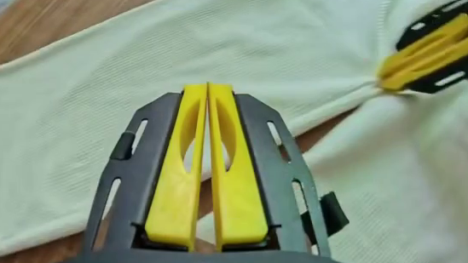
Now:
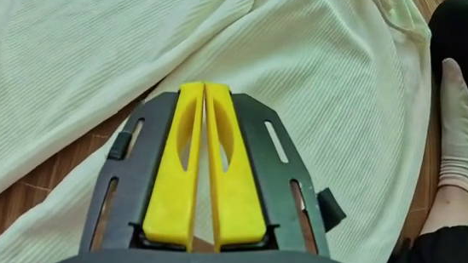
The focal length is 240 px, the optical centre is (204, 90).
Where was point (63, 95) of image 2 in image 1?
[316, 69]
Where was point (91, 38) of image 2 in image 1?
[323, 31]
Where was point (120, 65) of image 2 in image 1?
[354, 52]
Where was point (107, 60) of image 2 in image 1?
[343, 48]
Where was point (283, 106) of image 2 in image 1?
[459, 90]
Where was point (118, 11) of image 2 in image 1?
[335, 15]
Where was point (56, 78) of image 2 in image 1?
[305, 57]
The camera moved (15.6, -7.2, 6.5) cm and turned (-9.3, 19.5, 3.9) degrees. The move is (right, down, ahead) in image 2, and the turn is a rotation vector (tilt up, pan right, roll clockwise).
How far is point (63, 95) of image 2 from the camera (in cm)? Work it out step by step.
Match in image 1: (316, 69)
Lens distortion: too large to triangulate
Estimated depth ≈ 19.2 cm
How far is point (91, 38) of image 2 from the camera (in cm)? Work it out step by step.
Match in image 1: (323, 31)
Lens distortion: too large to triangulate
Estimated depth ≈ 22.1 cm
